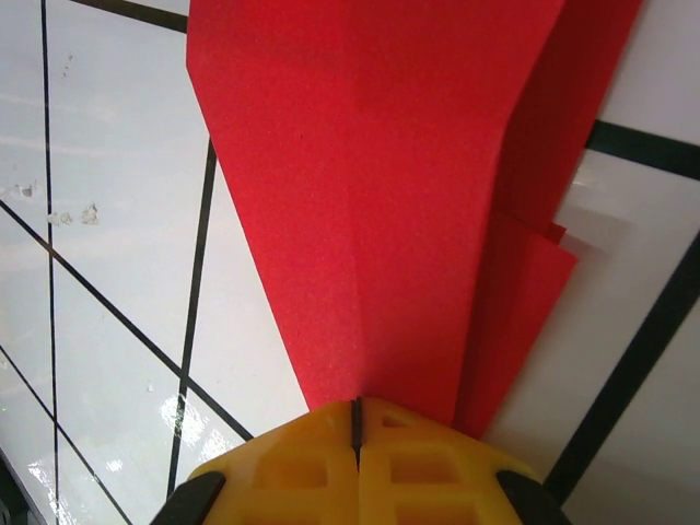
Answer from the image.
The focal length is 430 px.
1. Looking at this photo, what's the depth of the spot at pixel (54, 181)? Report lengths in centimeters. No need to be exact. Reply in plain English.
The z-distance from the camera to the spot at pixel (54, 181) is 17 cm.
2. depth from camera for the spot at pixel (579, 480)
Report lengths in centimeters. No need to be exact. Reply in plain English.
The distance between the lens and the spot at pixel (579, 480) is 7 cm.
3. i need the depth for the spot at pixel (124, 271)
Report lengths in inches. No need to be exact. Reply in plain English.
The spot at pixel (124, 271) has a depth from the camera of 6 in.
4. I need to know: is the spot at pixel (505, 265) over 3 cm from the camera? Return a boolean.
true
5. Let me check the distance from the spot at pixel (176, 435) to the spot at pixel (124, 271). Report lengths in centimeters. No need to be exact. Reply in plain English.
As the crow flies, the spot at pixel (176, 435) to the spot at pixel (124, 271) is 6 cm.
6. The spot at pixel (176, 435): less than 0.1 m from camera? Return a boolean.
false
